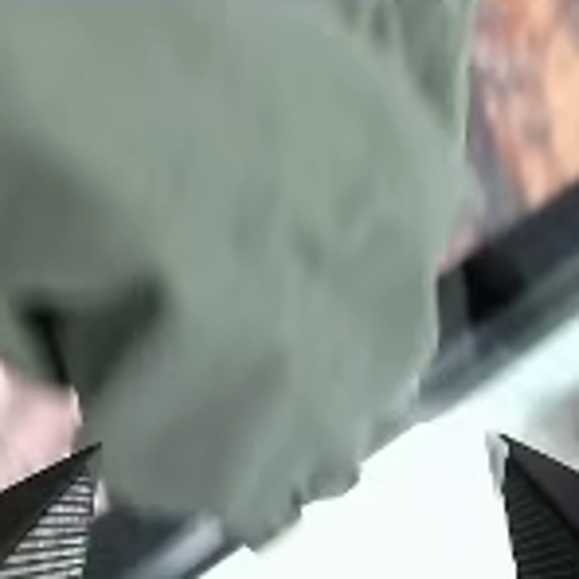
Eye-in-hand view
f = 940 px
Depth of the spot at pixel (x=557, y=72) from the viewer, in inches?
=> 20.8 inches
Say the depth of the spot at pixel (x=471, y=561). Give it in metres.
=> 0.548 metres
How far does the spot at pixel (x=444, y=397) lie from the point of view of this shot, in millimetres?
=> 514 millimetres
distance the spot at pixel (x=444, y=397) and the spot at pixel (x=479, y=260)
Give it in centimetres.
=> 7.9 centimetres
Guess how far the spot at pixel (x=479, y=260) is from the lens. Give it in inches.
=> 20.7 inches
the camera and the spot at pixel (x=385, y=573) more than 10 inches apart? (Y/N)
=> Y
